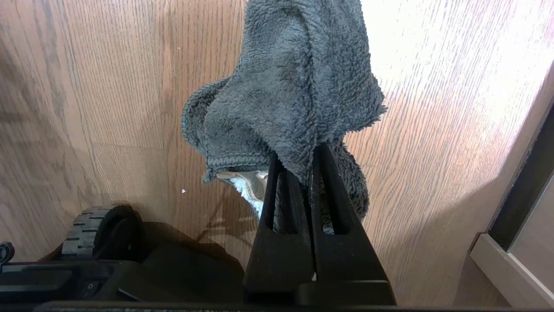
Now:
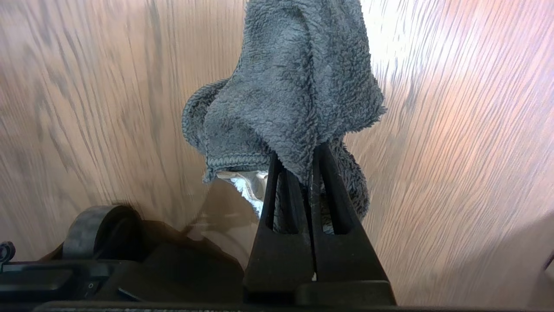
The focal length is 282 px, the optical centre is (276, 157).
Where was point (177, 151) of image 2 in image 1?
[84, 128]
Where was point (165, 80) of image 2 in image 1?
[61, 54]
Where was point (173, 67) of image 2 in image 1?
[67, 40]
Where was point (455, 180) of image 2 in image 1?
[369, 161]
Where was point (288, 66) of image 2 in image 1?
moved
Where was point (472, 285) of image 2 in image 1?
[401, 272]
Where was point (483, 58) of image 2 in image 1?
[380, 30]
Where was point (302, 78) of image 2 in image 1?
moved
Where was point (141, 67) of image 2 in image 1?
[34, 39]
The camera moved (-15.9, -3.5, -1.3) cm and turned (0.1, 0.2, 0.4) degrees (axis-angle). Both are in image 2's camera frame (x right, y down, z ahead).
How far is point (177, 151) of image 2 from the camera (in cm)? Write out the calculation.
Match in image 1: (84, 128)
Lens distortion: small
Corrected for the turn = (84, 128) rotated by (-0.1, -0.2, -0.4) degrees = (82, 130)
Disparity in x = 82 - 177 = -95 px
Pixels from centre = 82 - 276 = -194 px
Depth = (focal length * move right - pixels from centre * move ahead) / disparity = (282 * (-15.9) - (-194) * (-1.3)) / (-95) = (-4483.8 - 252.2) / (-95) = -4736 / (-95) = 49.9 cm
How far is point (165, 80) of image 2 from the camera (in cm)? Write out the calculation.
Match in image 1: (61, 54)
Lens distortion: small
Corrected for the turn = (61, 54) rotated by (-0.1, -0.2, -0.4) degrees = (59, 56)
Disparity in x = 59 - 165 = -106 px
Pixels from centre = 59 - 276 = -217 px
Depth = (focal length * move right - pixels from centre * move ahead) / disparity = (282 * (-15.9) - (-217) * (-1.3)) / (-106) = (-4483.8 - 282.1) / (-106) = -4765.9 / (-106) = 45.0 cm
